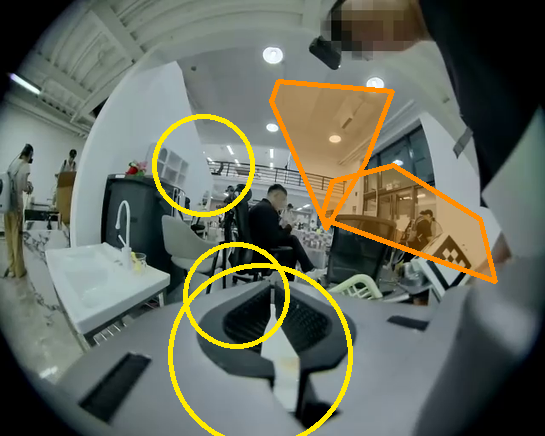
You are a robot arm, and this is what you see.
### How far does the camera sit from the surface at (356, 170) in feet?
17.6

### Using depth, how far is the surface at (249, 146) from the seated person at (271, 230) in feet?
21.7

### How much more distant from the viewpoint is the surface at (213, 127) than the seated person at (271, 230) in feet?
14.2

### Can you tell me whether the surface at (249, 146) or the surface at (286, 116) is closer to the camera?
surface at (286, 116)

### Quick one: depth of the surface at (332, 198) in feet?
20.2

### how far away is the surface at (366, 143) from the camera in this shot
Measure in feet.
13.8

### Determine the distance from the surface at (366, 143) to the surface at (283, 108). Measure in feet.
12.3

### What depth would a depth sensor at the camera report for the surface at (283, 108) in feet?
14.4

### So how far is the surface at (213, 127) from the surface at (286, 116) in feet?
12.1

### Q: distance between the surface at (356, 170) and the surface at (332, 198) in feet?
6.0

